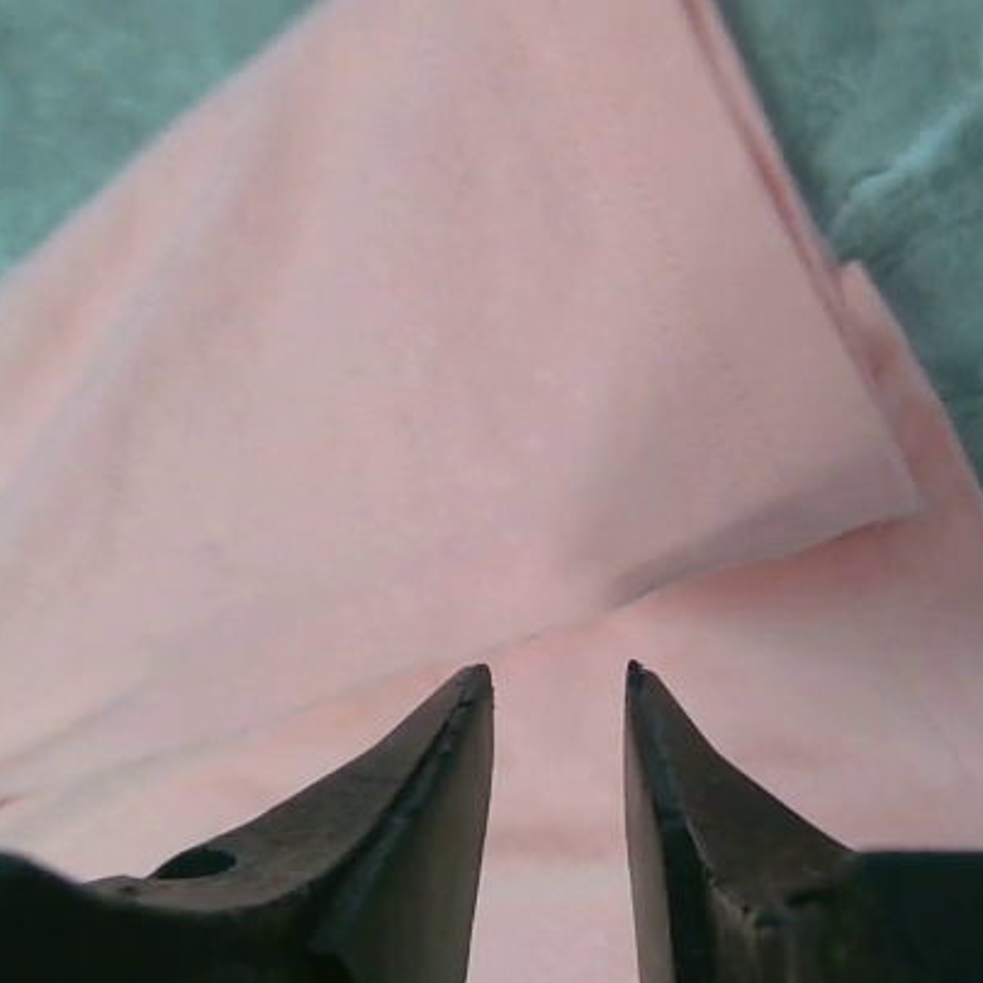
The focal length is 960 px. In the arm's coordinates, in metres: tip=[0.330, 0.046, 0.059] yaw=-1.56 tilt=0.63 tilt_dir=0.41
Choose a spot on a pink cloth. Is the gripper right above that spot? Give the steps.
Pink cloth: pixel (458, 349)
Going straight down, the gripper lands at: (628, 598)
Gap right in the image ≈ -0.034 m
Gap up in the image ≈ 0.048 m
Image right, in the arm's axes = (cos(yaw), sin(yaw)) = (cos(-1.56), sin(-1.56)) = (0.011, -1.000)
Image up, in the arm's axes = (-sin(yaw), cos(yaw)) = (1.000, 0.011)
Move = gap right × image right + gap up × image up = -0.034 × (0.011, -1.000) + 0.048 × (1.000, 0.011) = (0.048, 0.035) m
New position = tip + move = (0.330, 0.046) + (0.048, 0.035) = (0.378, 0.081) m
Distance to move = √(0.048² + 0.035²) = 0.059 m
Lined up (within 0.02 m)? 0.059 ≥ 0.02, so no
